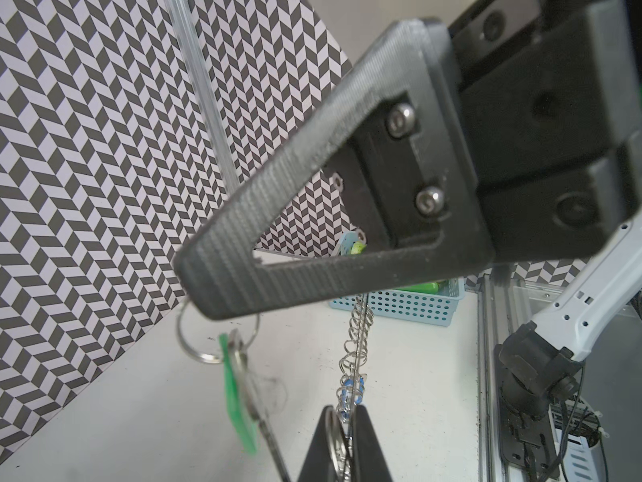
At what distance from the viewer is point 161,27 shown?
563 mm

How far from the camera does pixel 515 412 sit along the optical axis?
37.1 centimetres

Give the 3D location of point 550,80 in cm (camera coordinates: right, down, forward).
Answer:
(5.3, -3.5, 6.2)

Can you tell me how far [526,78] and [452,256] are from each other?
0.144 feet

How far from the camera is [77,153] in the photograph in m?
0.462

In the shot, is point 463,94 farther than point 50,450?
No

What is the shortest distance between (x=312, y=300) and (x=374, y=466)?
0.131 ft

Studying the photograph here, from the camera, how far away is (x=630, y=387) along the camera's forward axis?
401 millimetres

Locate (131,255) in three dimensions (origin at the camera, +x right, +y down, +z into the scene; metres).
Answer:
(-0.375, 0.030, 0.554)

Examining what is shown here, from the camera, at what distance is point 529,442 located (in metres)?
0.339

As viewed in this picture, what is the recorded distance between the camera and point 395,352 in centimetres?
50.2

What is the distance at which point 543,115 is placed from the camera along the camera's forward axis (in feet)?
0.214

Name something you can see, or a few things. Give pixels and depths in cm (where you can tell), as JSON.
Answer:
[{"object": "key ring plate", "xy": [357, 333]}, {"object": "counter", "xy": [111, 417], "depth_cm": 45.6}, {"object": "split ring", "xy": [203, 359]}, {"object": "green-tagged key", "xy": [242, 362]}]

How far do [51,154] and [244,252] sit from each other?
54.6 cm

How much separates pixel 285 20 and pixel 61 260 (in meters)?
0.551

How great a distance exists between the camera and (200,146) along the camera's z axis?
26.49 inches

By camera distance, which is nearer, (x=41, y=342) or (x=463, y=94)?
(x=463, y=94)
